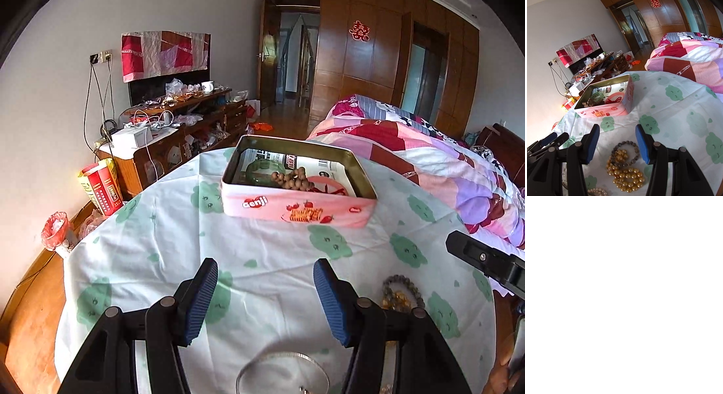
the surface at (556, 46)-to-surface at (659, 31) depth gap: 3.3 ft
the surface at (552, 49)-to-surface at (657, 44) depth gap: 4.6 ft
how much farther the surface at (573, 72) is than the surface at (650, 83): 3.4 ft
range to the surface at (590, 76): 4.2 ft
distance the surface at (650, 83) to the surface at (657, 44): 9.4 ft
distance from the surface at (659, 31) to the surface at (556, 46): 8.7 ft
